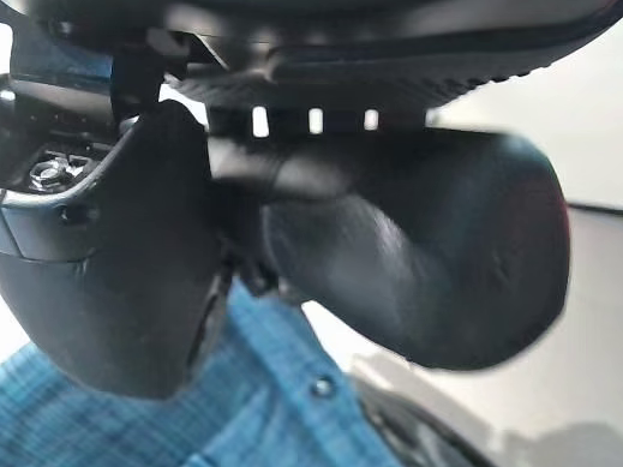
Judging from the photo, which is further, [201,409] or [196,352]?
[201,409]

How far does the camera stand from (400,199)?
62 millimetres

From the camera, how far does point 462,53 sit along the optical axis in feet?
0.18

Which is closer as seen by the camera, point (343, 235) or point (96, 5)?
point (96, 5)

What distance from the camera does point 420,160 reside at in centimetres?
6.3

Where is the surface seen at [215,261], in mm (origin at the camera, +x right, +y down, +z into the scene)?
(-24, 7, 89)

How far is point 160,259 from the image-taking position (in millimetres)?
72

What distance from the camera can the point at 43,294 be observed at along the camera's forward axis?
6.5 cm

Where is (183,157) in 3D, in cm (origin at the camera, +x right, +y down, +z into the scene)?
(-2.6, -1.5, 7.1)

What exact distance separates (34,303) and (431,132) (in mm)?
81

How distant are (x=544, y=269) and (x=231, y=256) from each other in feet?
0.22

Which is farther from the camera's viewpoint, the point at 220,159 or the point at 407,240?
the point at 220,159

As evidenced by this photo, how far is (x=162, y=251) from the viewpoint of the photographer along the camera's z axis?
72mm

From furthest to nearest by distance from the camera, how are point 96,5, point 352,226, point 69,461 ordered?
1. point 69,461
2. point 352,226
3. point 96,5

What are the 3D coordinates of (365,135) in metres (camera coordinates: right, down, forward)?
(0.011, -0.020, 0.072)

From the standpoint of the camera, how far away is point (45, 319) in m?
0.07

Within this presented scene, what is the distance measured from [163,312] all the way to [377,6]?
2.69 inches

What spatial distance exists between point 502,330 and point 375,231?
2.7cm

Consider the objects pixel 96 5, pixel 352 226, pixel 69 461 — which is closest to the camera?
pixel 96 5

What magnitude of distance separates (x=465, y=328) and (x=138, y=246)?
6.0cm

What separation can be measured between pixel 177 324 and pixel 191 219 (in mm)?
25

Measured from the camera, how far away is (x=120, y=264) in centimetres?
6.6

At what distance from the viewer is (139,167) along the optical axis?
6.3 cm
